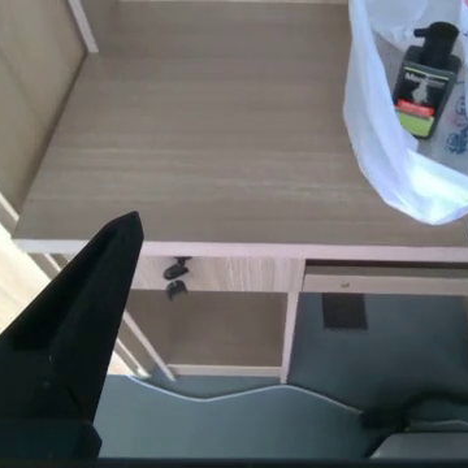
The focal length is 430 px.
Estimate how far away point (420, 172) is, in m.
0.391
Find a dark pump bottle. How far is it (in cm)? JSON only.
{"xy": [425, 83], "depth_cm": 47.1}
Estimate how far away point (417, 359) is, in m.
1.103
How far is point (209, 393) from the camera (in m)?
1.050
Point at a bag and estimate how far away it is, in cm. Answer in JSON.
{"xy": [434, 176], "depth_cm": 39.0}
